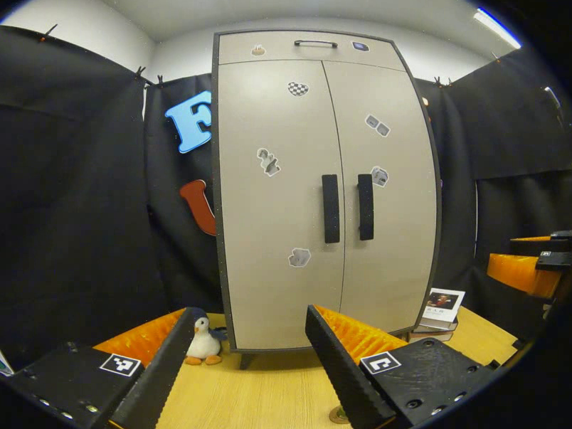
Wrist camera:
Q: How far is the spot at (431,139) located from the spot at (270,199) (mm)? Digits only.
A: 434
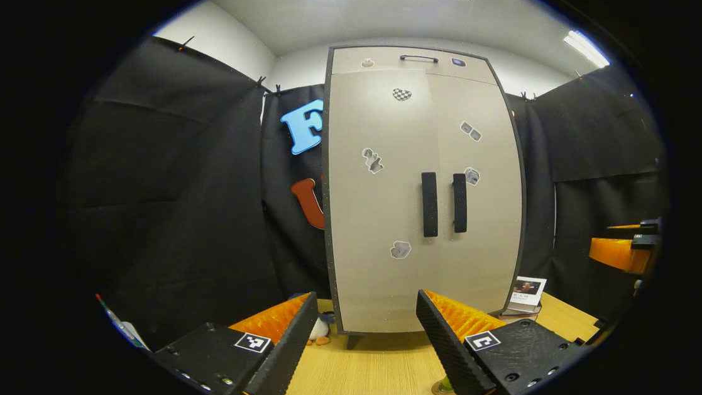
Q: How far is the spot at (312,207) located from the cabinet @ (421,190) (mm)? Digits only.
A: 739
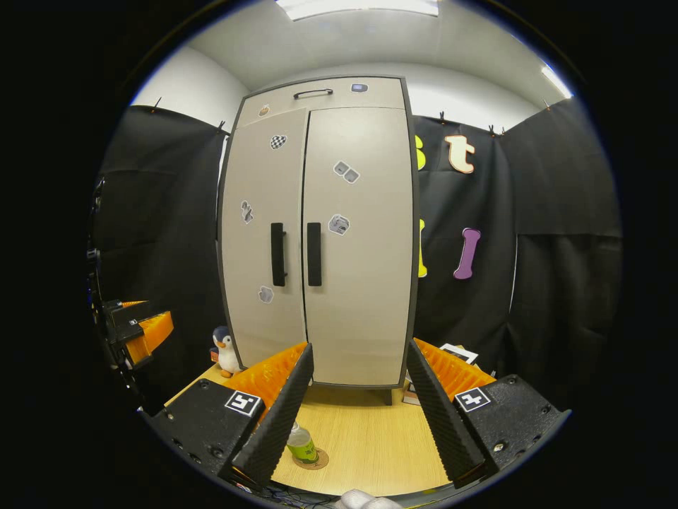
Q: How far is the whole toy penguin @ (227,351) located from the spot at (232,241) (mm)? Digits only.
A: 447
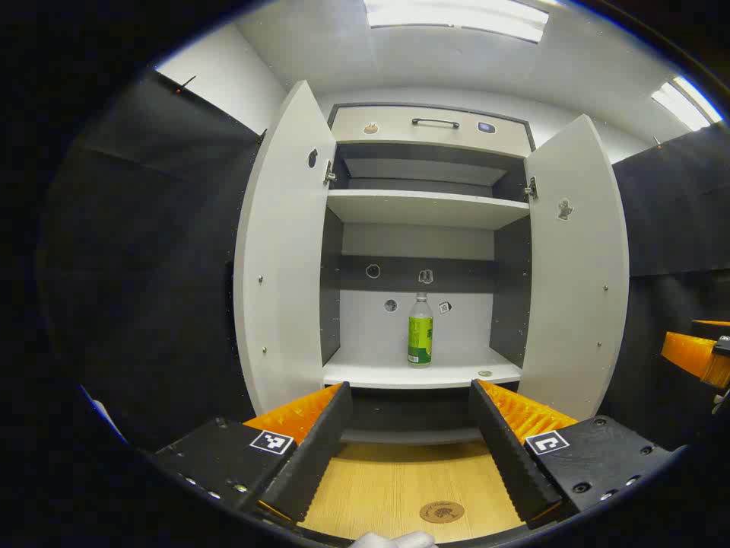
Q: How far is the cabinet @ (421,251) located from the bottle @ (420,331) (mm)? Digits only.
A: 280
